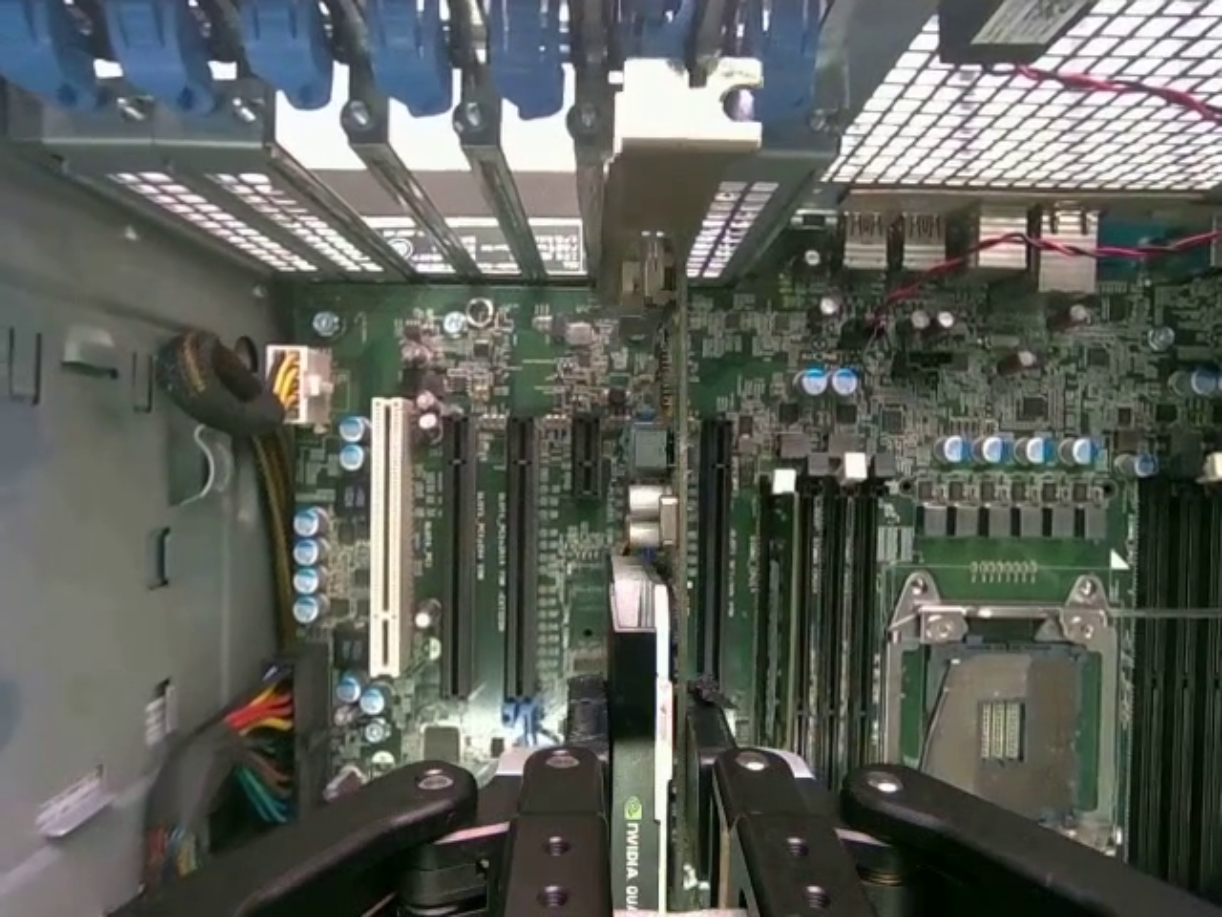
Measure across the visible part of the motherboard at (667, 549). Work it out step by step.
True size ≈ 28.2 cm
Opposite edges: (298, 541), (1173, 561)
Size in the image = √((1173 - 298)² + (561 - 541)²) = 875 px
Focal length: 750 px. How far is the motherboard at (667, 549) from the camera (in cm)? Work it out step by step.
Depth = focal length · true size / size in the image = 750 · 28.2 / 875 = 24.2 cm
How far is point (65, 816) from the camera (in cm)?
15.3
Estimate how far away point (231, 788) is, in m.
0.20
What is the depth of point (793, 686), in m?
0.24
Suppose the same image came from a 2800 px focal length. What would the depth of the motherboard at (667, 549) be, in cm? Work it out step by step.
Depth = focal length · true size / size in the image = 2800 · 28.2 / 875 = 90.2 cm
